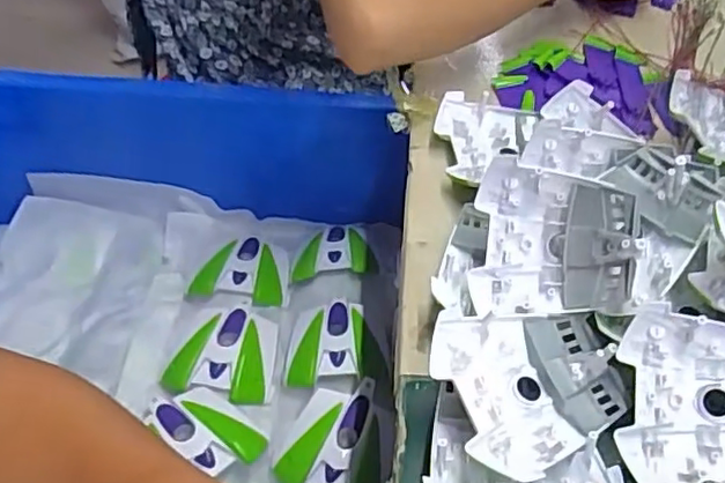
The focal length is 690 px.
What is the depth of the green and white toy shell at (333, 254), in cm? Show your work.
Endpoints: (291, 276), (377, 263)
Real size ≈ 9.3 cm
Size in pixels = √((377 - 291)² + (276 - 263)²) = 87 px
Distance = focal length · real size / size in pixels = 690 · 9.3 / 87 = 73.8 cm
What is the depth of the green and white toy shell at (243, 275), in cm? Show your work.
Endpoints: (187, 285), (287, 285)
Real size ≈ 10.3 cm
Size in pixels = 287 - 187 = 100 px
Distance = focal length · real size / size in pixels = 690 · 10.3 / 100 = 71.1 cm
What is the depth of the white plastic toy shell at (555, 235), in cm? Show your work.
Endpoints: (474, 206), (637, 206)
Real size ≈ 10.3 cm
Size in pixels = 637 - 474 = 163 px
Distance = focal length · real size / size in pixels = 690 · 10.3 / 163 = 43.6 cm
